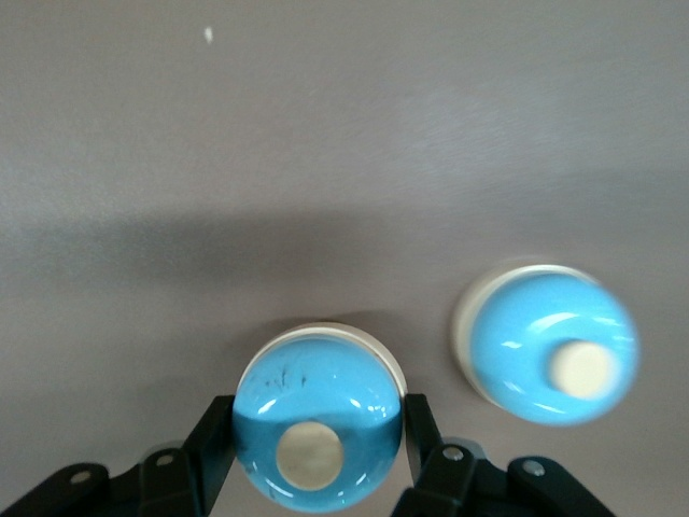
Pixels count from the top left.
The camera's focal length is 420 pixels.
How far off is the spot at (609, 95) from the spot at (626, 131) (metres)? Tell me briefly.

Approximately 0.016m.

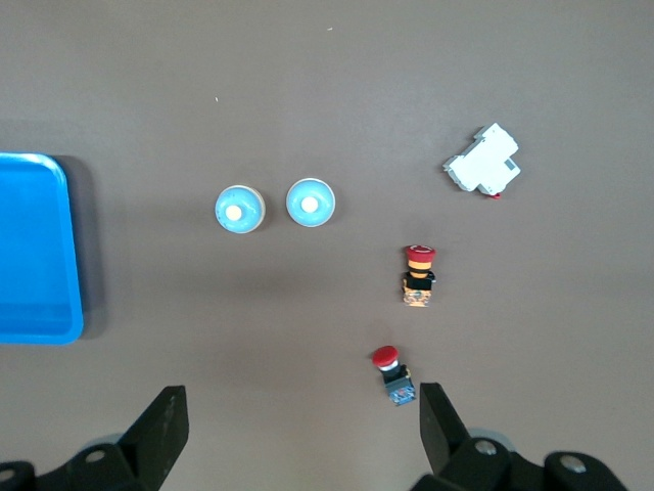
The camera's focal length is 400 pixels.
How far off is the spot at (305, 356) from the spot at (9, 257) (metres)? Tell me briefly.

Approximately 0.442m.

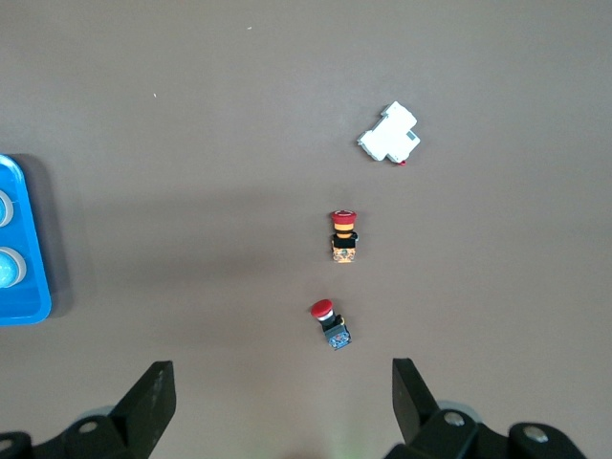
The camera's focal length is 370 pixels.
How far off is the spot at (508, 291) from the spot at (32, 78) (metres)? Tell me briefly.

Approximately 0.802m.

